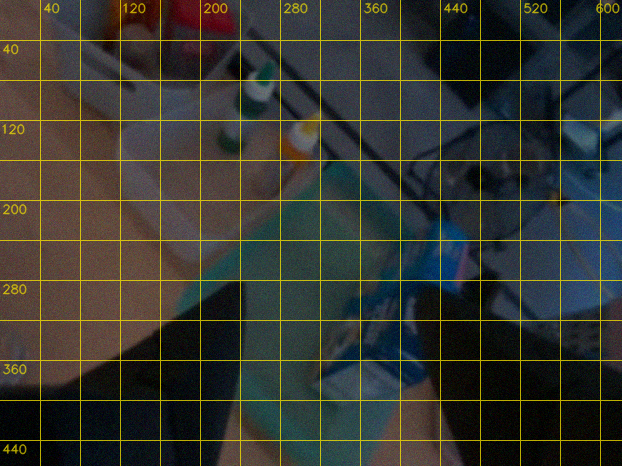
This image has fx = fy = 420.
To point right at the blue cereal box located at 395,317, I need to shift 0.064 m to the right and 0.118 m down.
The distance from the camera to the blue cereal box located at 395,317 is 0.317 m.
